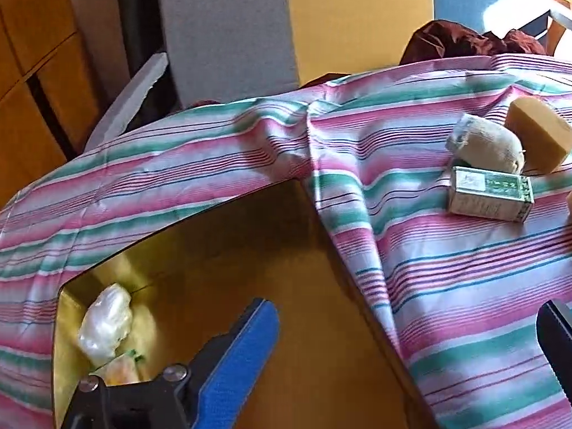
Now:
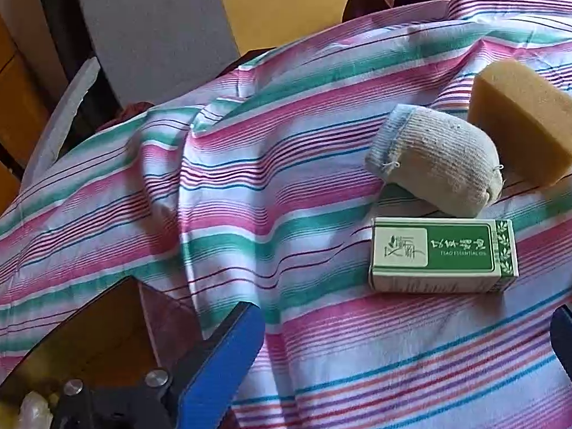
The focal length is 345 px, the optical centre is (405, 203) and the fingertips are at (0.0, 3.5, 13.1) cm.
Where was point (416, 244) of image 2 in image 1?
[478, 180]
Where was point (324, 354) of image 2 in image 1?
[419, 242]
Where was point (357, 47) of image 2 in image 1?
[430, 80]
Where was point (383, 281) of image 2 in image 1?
[458, 200]
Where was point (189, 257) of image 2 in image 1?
[319, 185]
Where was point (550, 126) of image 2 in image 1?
[553, 135]
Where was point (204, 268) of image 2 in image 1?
[330, 192]
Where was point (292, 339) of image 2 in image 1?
[396, 234]
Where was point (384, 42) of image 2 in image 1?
[449, 79]
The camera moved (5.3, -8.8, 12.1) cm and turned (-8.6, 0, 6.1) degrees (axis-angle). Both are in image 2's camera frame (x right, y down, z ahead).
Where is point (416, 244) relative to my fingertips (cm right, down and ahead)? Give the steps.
Match in image 1: (478, 180)
Lens distortion: small
Without the rotation = (478, 180) rotated by (8.6, 0, -6.1) degrees = (474, 119)
Parallax in y = 119 − 244 = -125 px
Pixels from centre = 119 − 203 = -84 px
Depth = (focal length × move down − pixels from centre × move ahead) ÷ parallax = (345 × (-8.8) − (-84) × 12.1) ÷ (-125) = (-3036 − (-1016.4)) ÷ (-125) = -2019.6 ÷ (-125) = 16.2 cm
Right of the camera = (x − centre x) × depth ÷ focal length = (416 − 405) × 16.2 ÷ 345 = 0.5 cm
Down from the camera = (y − centre y) × depth ÷ focal length = (244 − 203) × 16.2 ÷ 345 = 1.9 cm
From the fingertips = (right, down, depth) − fingertips = (0.5, 1.9, 16.2) − (0.0, 3.5, 13.1) = (0.5, -1.6, 3.1) cm
Would the fingertips close on that exact spot? no
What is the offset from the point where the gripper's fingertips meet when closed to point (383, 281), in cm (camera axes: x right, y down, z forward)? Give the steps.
Match in image 1: (458, 200)
Lens distortion: small
Without the rotation = (458, 200) rotated by (8.6, 0, -6.1) degrees = (455, 142)
Parallax in y = 142 − 281 = -139 px
Pixels from centre = 142 − 203 = -61 px
Depth = (focal length × move down − pixels from centre × move ahead) ÷ parallax = (345 × (-8.8) − (-61) × 12.1) ÷ (-139) = (-3036 − (-738.1)) ÷ (-139) = -2297.9 ÷ (-139) = 16.5 cm
Right of the camera = (x − centre x) × depth ÷ focal length = (383 − 405) × 16.5 ÷ 345 = -1.1 cm
Down from the camera = (y − centre y) × depth ÷ focal length = (281 − 203) × 16.5 ÷ 345 = 3.7 cm
From the fingertips = (right, down, depth) − fingertips = (-1.1, 3.7, 16.5) − (0.0, 3.5, 13.1) = (-1.1, 0.2, 3.4) cm
Would the fingertips close on that exact spot? no
